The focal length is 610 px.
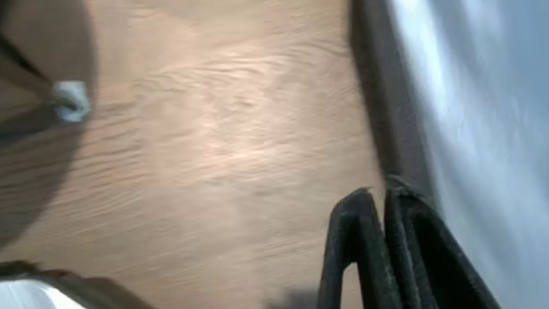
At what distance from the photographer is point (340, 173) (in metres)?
0.863

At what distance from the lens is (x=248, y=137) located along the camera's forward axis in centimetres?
86.5

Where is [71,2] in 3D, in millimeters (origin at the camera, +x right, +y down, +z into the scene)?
(-287, -214, 882)

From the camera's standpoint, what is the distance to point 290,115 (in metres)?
0.871

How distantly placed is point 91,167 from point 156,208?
4.21 inches

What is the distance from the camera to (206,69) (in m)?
0.875

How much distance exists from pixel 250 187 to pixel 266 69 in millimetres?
168

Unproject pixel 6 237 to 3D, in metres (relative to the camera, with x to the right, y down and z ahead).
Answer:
(-0.370, 0.115, 0.835)

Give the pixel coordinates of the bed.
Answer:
(510, 43)

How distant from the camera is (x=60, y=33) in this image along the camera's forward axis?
34.48 inches

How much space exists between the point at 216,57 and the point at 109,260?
1.049 ft

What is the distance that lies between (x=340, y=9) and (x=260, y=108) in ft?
0.599

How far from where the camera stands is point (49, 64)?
2.851 ft

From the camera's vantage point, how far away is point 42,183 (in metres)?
0.847

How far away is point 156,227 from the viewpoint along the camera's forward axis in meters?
0.845
